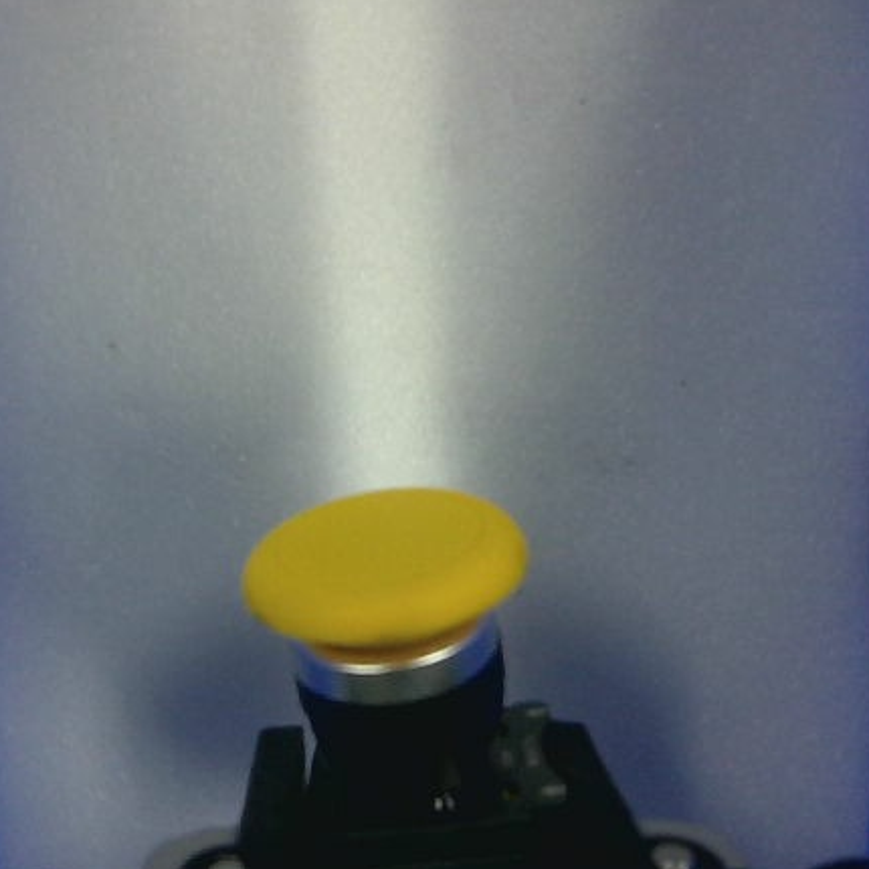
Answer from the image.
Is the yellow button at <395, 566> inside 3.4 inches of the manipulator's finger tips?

yes

